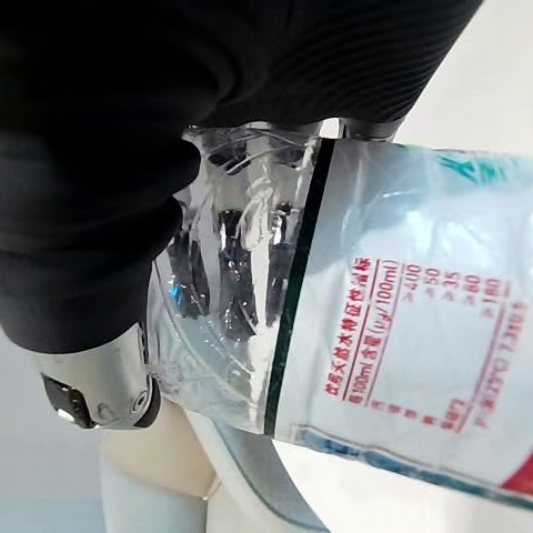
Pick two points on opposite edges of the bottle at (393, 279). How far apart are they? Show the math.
Real size ≈ 7.5 cm
Opposite edges: (370, 465), (411, 146)
Apparent size = √((411 − 370)² + (465 − 146)²) = 322 px
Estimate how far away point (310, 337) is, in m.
0.08
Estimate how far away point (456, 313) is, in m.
0.07
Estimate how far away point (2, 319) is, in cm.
6.8
